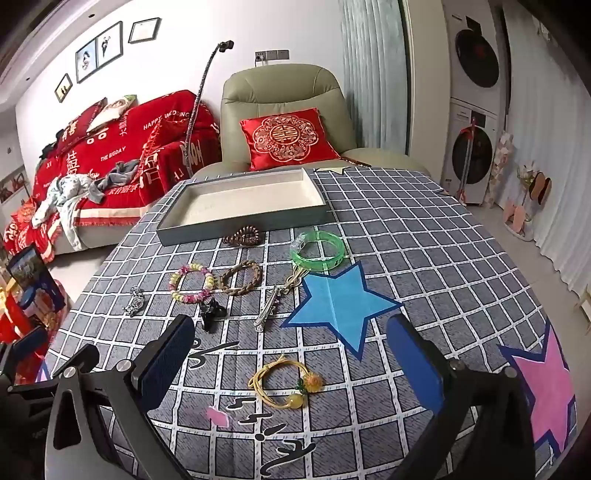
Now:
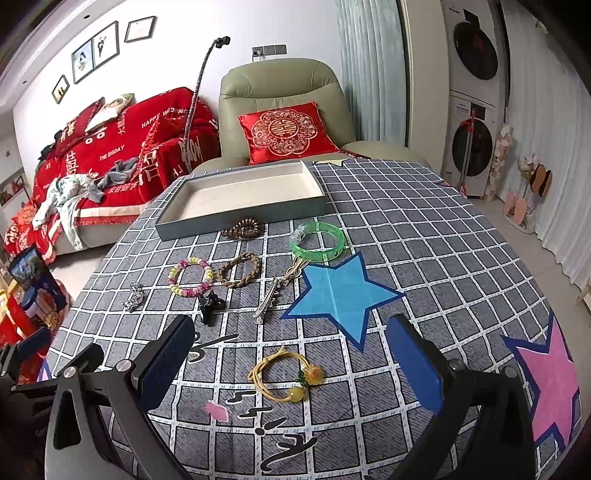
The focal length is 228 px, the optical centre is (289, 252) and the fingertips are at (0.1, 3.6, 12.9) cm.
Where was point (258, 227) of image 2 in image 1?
[259, 234]
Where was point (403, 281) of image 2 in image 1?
[402, 291]
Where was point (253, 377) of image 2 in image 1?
[253, 384]
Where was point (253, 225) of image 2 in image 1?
[254, 232]
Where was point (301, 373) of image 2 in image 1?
[300, 380]
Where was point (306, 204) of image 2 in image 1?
[307, 212]
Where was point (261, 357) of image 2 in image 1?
[261, 365]
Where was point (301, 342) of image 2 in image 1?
[301, 350]
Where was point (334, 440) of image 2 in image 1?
[332, 446]
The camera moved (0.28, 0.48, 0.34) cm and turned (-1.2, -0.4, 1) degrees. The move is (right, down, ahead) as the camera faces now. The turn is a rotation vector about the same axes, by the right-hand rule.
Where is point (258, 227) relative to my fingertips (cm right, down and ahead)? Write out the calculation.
In image 1: (259, 234)
Lens distortion: small
With the camera's turn undone = (259, 234) rotated by (1.2, 0.4, -1) degrees = (260, 230)
Disparity in y = 230 - 227 = 3 px, too small to triangulate
Estimated depth ≈ 34.2 cm
Right of the camera = (x - centre x) * depth / focal length = (258 - 289) * 34.2 / 228 = -4.7 cm
Down from the camera = (y - centre y) * depth / focal length = (227 - 252) * 34.2 / 228 = -3.8 cm
Offset = (right, down, depth) - fingertips = (-4.7, -3.8, 34.2) - (0.1, 3.6, 12.9) = (-4.8, -7.4, 21.3) cm
Would the fingertips close on that exact spot? no
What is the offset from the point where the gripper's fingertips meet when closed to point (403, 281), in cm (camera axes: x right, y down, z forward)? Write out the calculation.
In image 1: (402, 291)
Lens distortion: too large to triangulate
Estimated depth ≈ 24.4 cm
Right of the camera ≈ 13.5 cm
Down from the camera ≈ 3.4 cm
Offset = (right, down, depth) - fingertips = (13.5, 3.4, 24.4) - (0.1, 3.6, 12.9) = (13.4, -0.2, 11.5) cm
Would the fingertips close on that exact spot? no
